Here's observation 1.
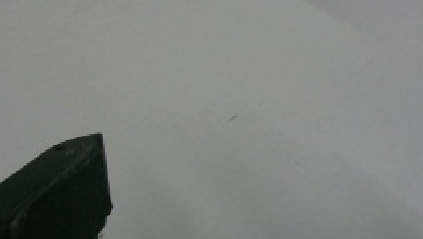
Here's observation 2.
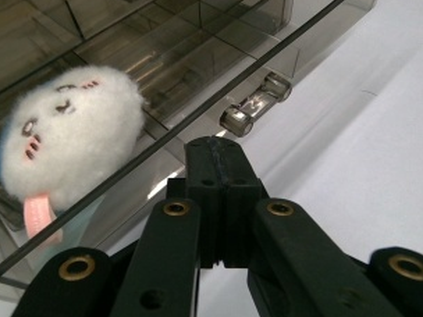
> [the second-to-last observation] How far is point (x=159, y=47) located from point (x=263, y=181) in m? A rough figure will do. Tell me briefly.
distance from point (x=159, y=47) to point (x=263, y=181) is roughly 0.12 metres
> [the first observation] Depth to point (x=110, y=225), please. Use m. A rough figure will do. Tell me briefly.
From the lens, point (x=110, y=225) is about 0.16 metres away.
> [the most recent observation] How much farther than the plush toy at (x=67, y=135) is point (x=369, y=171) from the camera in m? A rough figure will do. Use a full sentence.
The depth offset of point (x=369, y=171) relative to the plush toy at (x=67, y=135) is 0.06 metres.
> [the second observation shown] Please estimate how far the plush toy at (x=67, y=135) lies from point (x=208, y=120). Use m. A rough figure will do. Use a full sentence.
From the plush toy at (x=67, y=135) to point (x=208, y=120) it is 0.05 metres.
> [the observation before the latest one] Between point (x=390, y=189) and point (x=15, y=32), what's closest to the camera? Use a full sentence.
Between point (x=15, y=32) and point (x=390, y=189), the nearer to the camera turns out to be point (x=390, y=189).
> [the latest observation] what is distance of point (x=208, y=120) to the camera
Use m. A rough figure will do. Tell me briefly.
In camera coordinates, point (x=208, y=120) has a depth of 0.10 metres.
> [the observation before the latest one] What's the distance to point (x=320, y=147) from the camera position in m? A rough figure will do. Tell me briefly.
Looking through the camera, point (x=320, y=147) is about 0.18 metres away.
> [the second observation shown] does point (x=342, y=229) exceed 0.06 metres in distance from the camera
yes
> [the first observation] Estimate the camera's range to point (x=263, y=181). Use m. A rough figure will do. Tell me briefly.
The z-distance from the camera to point (x=263, y=181) is 0.17 metres.
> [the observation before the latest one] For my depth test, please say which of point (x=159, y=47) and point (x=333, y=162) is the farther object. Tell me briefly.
For point (x=159, y=47) versus point (x=333, y=162), the deeper object is point (x=159, y=47).
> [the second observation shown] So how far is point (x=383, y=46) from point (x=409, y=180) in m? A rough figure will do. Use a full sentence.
The actual distance between point (x=383, y=46) and point (x=409, y=180) is close to 0.11 metres.
